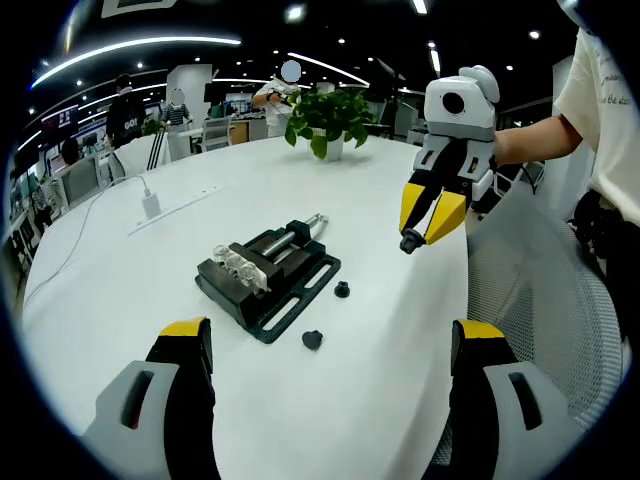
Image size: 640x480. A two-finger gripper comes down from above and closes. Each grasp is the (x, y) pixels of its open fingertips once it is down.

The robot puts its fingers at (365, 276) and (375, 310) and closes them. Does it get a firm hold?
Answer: No

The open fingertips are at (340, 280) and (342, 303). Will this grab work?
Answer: Yes

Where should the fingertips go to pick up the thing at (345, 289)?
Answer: [[341, 305], [344, 279]]

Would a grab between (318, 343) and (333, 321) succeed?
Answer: No

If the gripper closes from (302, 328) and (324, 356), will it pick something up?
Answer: Yes

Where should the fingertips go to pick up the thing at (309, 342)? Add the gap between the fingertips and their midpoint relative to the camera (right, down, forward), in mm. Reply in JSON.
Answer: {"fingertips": [[291, 340], [333, 342]], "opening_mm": 40, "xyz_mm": [-15, 104, 182]}

